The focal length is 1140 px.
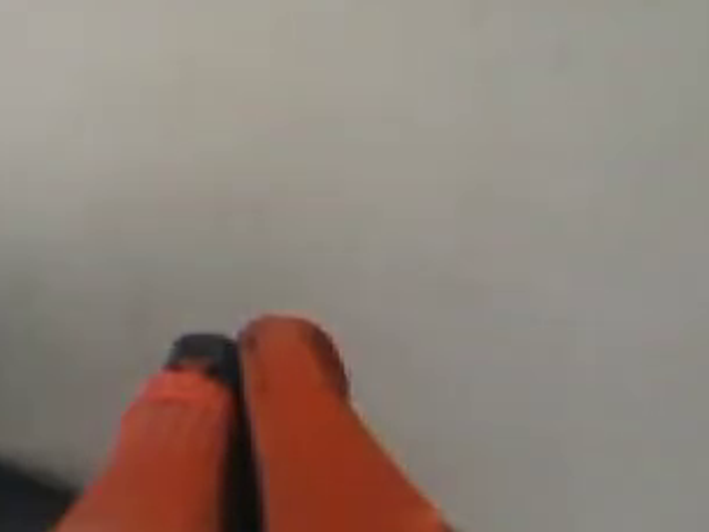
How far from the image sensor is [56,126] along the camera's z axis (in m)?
0.388

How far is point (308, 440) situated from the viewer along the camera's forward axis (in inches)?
3.65

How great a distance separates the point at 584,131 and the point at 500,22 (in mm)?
53

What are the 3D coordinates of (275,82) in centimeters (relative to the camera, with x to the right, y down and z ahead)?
(-2.7, -6.4, 39.4)

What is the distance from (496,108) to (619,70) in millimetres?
43

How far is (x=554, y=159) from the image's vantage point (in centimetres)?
37.5

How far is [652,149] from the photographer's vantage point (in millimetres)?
375

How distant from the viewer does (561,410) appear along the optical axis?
1.111ft

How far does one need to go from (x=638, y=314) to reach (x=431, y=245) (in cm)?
6.2

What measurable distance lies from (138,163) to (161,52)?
0.049 m

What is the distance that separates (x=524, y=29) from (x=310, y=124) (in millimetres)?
83

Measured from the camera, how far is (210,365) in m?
0.105

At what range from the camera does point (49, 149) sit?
0.384 m

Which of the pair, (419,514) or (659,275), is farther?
(659,275)

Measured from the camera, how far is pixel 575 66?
0.392m

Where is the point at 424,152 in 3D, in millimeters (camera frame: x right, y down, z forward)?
(23, -37, 379)

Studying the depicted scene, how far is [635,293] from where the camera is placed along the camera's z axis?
35.3 cm

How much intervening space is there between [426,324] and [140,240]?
0.094 metres

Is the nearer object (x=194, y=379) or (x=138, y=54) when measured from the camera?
(x=194, y=379)

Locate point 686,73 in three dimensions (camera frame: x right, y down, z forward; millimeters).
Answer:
(109, -64, 388)
